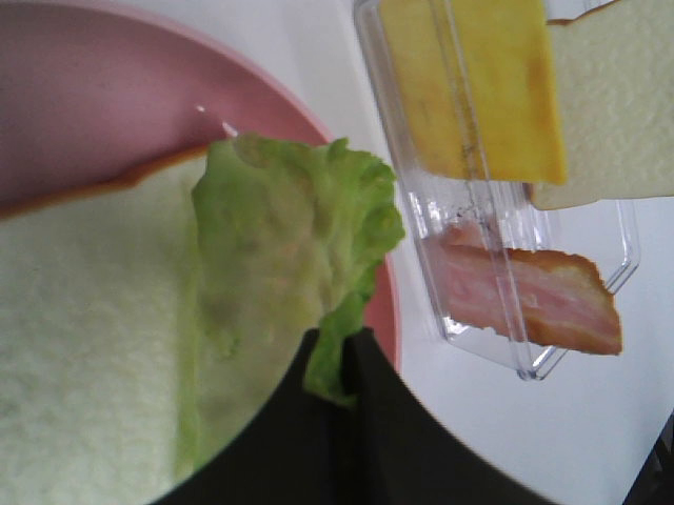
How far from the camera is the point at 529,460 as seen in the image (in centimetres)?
33.7

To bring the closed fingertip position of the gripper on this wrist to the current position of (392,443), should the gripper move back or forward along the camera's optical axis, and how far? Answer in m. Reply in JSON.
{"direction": "back", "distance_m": 0.048}

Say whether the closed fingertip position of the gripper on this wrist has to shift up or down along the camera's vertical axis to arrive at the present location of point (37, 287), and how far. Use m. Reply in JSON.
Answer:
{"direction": "up", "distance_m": 0.018}

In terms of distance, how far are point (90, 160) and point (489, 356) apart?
19.4 cm

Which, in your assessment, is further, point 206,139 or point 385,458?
point 206,139

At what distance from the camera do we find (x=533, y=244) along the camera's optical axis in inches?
12.92

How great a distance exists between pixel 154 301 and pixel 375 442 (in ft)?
0.293

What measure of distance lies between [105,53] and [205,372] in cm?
9.5

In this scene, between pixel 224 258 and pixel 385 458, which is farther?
pixel 224 258

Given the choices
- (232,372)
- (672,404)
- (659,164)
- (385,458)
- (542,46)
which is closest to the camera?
(385,458)

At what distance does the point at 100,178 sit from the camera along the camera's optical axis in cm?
15.7

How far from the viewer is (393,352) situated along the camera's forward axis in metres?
0.202

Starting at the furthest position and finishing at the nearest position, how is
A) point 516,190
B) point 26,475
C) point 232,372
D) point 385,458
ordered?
point 516,190, point 232,372, point 26,475, point 385,458

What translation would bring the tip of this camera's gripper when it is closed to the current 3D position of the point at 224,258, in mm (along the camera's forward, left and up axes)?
(26, 31, 24)

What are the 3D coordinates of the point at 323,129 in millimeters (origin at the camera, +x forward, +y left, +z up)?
(176, 4, 34)

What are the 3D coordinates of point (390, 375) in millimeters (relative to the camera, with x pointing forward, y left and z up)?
(94, -10, -26)

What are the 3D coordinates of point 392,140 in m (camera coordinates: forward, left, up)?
(0.245, -0.027, 0.042)

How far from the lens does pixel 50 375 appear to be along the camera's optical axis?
0.127 m

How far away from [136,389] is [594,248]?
11.30 inches

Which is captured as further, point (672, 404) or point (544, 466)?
point (672, 404)

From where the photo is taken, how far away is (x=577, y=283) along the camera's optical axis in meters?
0.196

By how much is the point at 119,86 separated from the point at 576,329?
0.185 m

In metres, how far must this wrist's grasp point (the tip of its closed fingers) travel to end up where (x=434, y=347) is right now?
0.163

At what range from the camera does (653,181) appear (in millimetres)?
270

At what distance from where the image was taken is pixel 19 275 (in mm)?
124

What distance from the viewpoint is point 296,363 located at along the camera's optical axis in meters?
0.098

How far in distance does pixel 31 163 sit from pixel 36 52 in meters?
0.030
